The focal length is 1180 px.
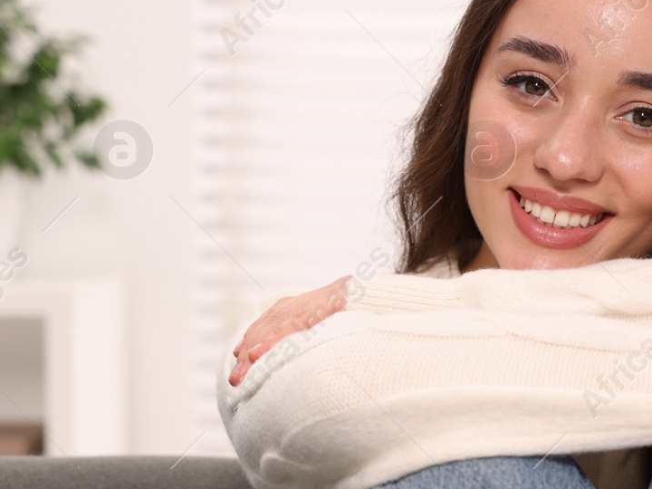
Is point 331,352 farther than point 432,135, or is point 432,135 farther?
point 432,135

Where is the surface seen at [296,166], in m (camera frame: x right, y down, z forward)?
(-0.06, -0.16, 2.40)

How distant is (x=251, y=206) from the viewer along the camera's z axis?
7.86 feet

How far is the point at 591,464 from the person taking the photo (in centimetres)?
94

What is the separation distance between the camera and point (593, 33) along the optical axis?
3.47 ft

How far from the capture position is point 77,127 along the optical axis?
7.20ft

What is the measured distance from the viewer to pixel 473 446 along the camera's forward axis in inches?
29.4

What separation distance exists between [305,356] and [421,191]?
1.53 ft

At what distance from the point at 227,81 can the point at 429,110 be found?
3.96 ft

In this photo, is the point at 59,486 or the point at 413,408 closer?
the point at 413,408

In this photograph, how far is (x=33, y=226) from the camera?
235 cm

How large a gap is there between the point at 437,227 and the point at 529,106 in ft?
0.64

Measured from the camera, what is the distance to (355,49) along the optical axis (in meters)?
2.39

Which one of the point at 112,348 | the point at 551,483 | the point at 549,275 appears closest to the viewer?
the point at 551,483

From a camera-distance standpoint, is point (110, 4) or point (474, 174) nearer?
point (474, 174)

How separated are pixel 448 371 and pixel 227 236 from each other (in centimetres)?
164

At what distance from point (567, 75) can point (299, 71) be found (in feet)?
4.52

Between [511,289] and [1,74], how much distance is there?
1529 mm

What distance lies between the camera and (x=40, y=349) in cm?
237

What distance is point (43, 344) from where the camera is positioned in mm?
2384

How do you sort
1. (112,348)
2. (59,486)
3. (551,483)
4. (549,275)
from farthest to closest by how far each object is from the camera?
(112,348)
(59,486)
(549,275)
(551,483)

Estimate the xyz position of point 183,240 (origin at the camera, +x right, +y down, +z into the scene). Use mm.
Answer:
(-289, -8, 2385)

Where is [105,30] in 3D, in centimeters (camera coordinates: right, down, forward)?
(-44, -43, 238)
